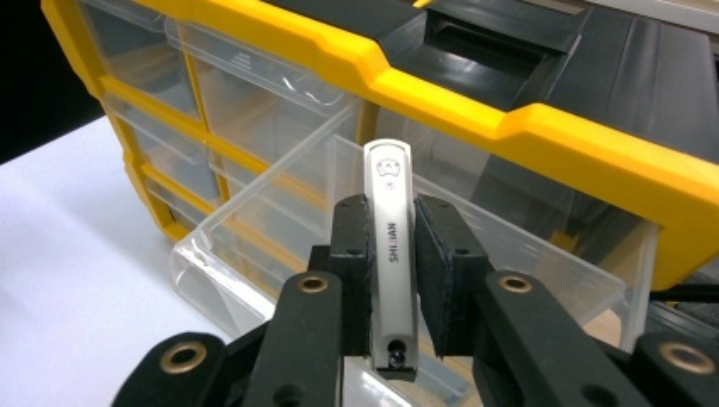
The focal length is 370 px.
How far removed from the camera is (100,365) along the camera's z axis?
347 millimetres

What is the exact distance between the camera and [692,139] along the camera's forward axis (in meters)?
0.123

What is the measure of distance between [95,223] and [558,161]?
52.1 centimetres

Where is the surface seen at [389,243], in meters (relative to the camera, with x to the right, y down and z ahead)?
(0.008, 0.011, 0.100)

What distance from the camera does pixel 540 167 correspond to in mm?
128

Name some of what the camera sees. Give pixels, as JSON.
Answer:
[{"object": "open drawer", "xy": [280, 229]}]

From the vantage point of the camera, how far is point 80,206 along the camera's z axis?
0.474 meters

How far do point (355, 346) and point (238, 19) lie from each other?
6.16 inches

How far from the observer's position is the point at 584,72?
15.0cm

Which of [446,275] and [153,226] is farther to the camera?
[153,226]

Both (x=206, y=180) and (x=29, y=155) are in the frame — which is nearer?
(x=206, y=180)

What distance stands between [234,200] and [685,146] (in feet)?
0.484

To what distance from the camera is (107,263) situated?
0.421 metres

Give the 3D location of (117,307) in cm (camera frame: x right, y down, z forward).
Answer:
(-25.5, 11.1, 38.7)

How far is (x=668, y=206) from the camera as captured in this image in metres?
0.113

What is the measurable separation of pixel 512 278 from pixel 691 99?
13.5 cm

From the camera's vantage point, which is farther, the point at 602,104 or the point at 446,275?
the point at 602,104

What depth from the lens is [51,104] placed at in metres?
1.188
